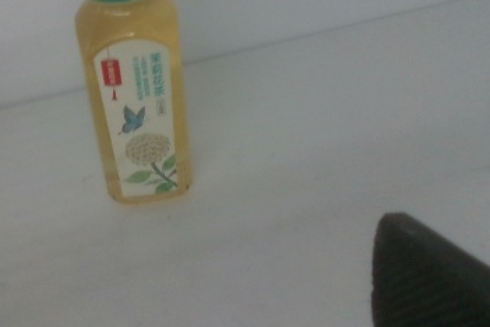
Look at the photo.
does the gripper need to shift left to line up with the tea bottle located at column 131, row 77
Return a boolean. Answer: true
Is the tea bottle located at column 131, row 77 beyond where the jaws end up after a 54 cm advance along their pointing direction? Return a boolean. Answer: false
